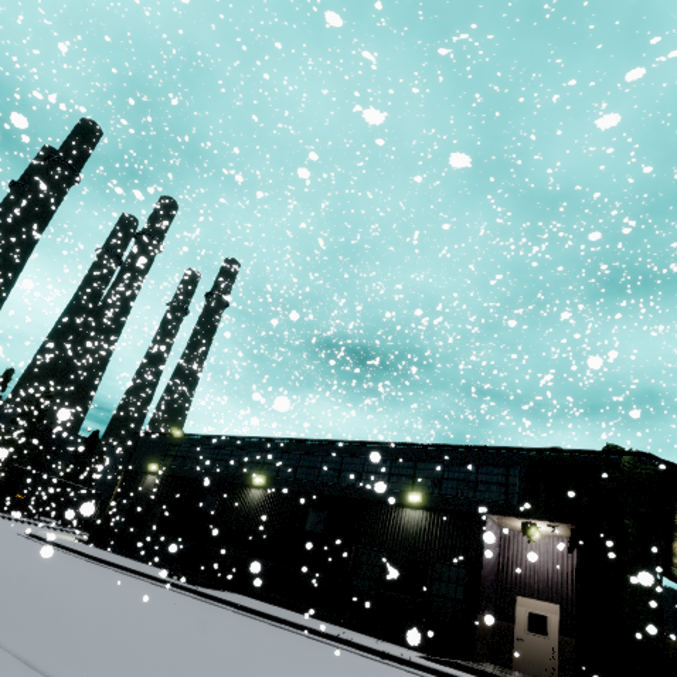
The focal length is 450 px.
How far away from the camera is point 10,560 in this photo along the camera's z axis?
1335 centimetres

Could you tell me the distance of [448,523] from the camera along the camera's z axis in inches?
686

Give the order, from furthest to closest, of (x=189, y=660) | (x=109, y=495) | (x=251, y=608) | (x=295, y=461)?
(x=109, y=495) → (x=295, y=461) → (x=251, y=608) → (x=189, y=660)

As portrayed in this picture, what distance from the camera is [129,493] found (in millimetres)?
28670

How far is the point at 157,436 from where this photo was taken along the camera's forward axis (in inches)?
1195

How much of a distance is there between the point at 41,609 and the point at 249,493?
16.1 metres

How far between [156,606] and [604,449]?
15.6 metres

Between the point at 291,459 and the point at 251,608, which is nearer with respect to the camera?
the point at 251,608

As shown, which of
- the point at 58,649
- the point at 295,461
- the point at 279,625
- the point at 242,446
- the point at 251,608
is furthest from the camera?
the point at 242,446

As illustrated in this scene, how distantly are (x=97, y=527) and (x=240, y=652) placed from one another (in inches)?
977

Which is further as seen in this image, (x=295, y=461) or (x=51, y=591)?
(x=295, y=461)

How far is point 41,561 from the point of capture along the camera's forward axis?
1512cm

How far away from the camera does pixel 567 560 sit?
16.5 metres

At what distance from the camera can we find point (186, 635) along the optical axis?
887 centimetres

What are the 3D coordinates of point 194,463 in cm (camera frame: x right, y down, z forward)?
(-895, 800, 2718)

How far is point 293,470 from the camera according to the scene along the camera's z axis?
22957 mm

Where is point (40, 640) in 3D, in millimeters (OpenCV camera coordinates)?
(-4152, 4244, 5799)

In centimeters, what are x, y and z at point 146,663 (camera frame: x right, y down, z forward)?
(-279, 476, 607)

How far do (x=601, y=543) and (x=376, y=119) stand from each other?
1666 centimetres

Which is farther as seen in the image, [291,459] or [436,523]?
[291,459]

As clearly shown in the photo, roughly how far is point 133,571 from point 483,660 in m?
14.6

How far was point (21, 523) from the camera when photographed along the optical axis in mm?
40770

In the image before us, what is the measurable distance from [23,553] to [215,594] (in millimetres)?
7467
